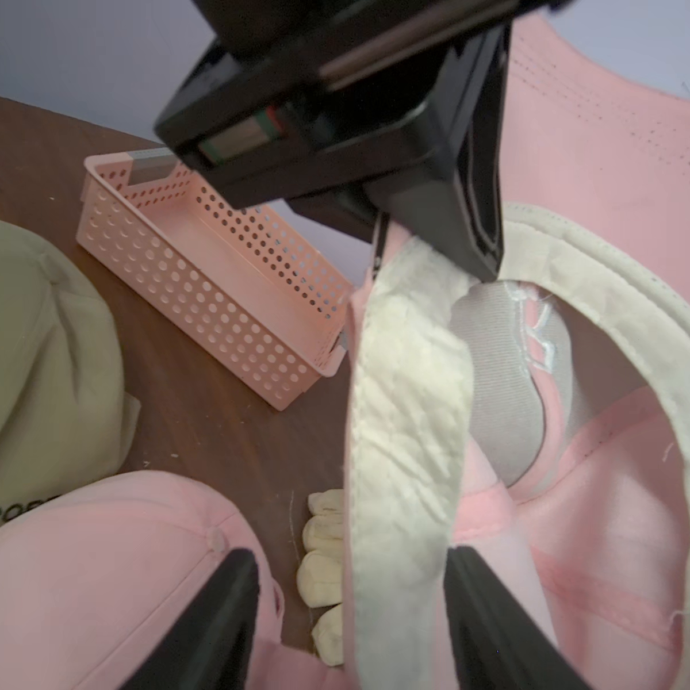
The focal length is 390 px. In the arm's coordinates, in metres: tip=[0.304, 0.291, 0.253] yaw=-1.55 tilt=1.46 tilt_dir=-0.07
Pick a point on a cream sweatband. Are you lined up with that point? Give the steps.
Cream sweatband: at (403, 418)
Going straight down, the gripper lands at: (336, 566)
Gap right in the image ~ -0.006 m (measured in the arm's xy plane; from this camera angle, the point appears right of the landing spot)
Gap up in the image ~ 0.018 m
Image right, in the arm's axes = (cos(yaw), sin(yaw)) = (cos(-1.55), sin(-1.55)) = (0.021, -1.000)
Image up, in the arm's axes = (-sin(yaw), cos(yaw)) = (1.000, 0.021)
Move = gap right * image right + gap up * image up = -0.006 * (0.021, -1.000) + 0.018 * (1.000, 0.021) = (0.018, 0.006) m
New position = tip + move = (0.304, 0.291) + (0.018, 0.006) = (0.322, 0.297) m
Length of the move = sqrt(0.018**2 + 0.006**2) = 0.019 m
Lined up (within 0.02 m)? 0.019 < 0.02, so yes
